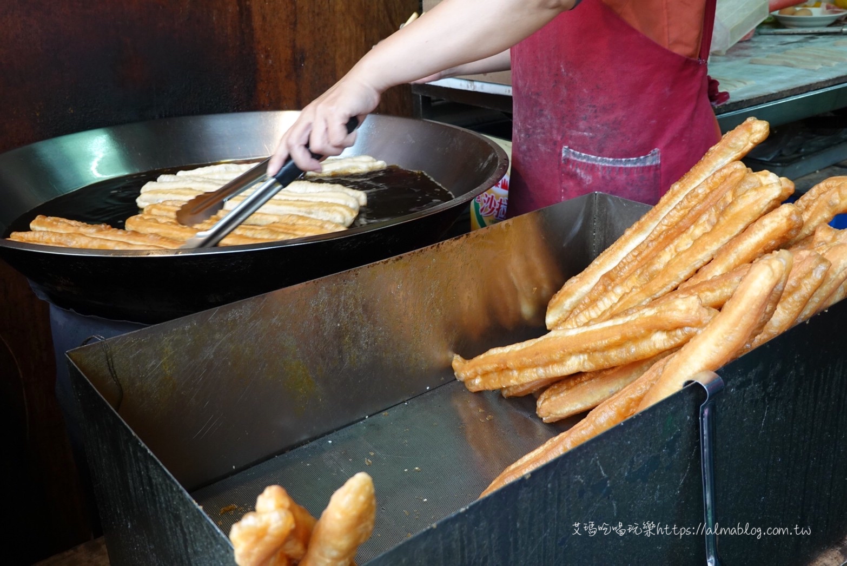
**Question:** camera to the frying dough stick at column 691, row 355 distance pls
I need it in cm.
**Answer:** Seen from the camera, the frying dough stick at column 691, row 355 lies at a depth of 82.9 centimetres.

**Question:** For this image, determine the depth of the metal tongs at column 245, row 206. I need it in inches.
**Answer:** Seen from the camera, the metal tongs at column 245, row 206 lies at a depth of 41.9 inches.

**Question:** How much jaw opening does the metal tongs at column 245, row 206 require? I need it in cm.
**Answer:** To fit around the metal tongs at column 245, row 206, the fingers should spread 3.8 centimetres.

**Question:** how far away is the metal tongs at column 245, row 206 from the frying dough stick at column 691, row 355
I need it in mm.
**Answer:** The metal tongs at column 245, row 206 lies at a distance from the frying dough stick at column 691, row 355 of about 459 millimetres.

